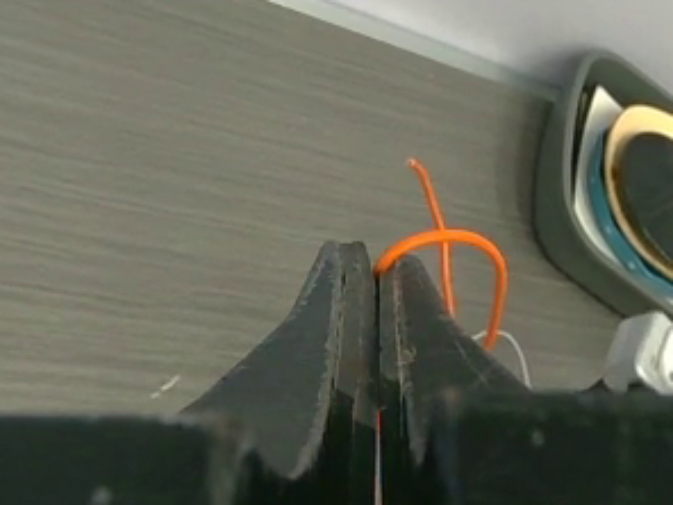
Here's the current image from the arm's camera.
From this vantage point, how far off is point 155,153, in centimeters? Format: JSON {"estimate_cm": 62}
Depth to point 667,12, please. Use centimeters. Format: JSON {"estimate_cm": 81}
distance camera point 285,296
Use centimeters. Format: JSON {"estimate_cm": 63}
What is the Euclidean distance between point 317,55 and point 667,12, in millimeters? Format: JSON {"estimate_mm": 346}
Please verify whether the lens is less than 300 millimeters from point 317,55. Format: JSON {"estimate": false}
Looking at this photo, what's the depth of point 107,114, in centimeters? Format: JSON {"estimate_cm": 61}
